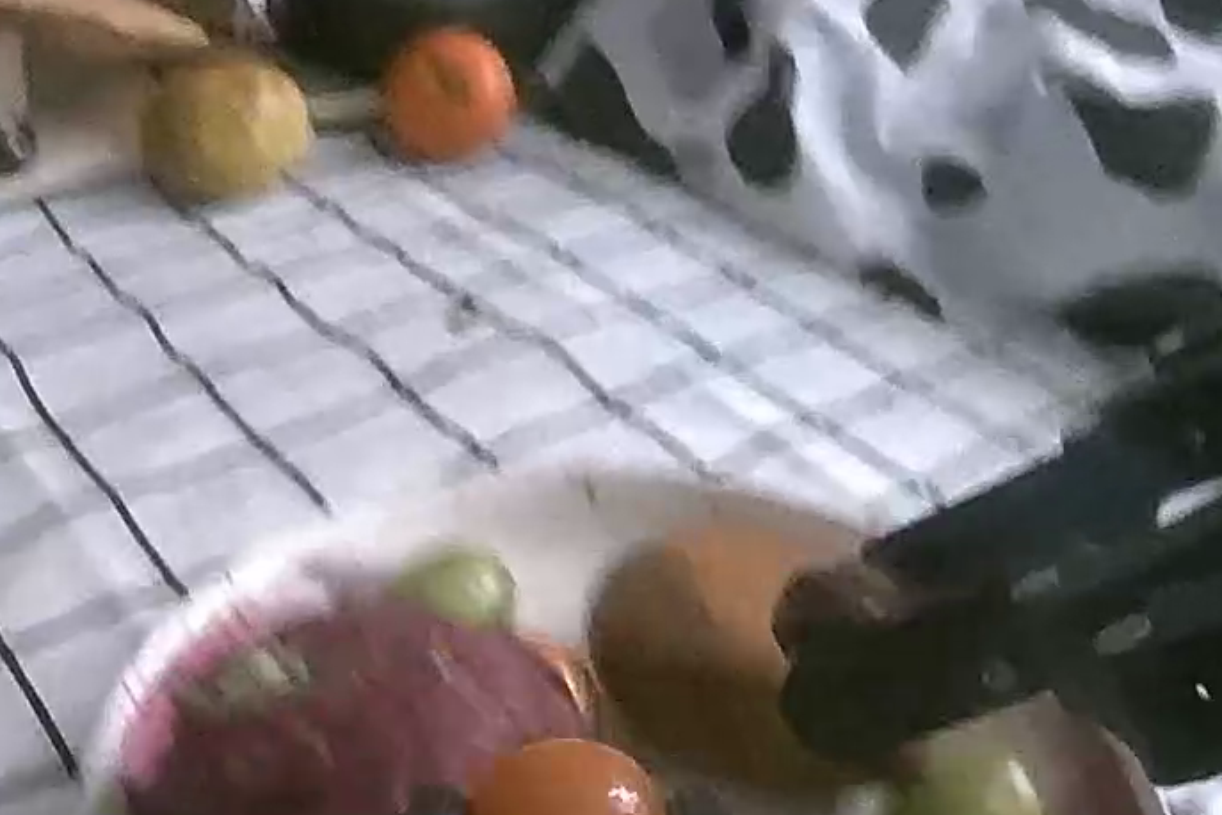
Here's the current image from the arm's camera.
> Splitting the picture with one vertical line so the yellow-green fruit at pixel (228,123) and the orange at pixel (447,91) land on different sides, which side gets the orange at pixel (447,91): right or left?
right
> If the yellow-green fruit at pixel (228,123) is towed to the left on screen, is it being pulled toward the orange at pixel (447,91)?
no
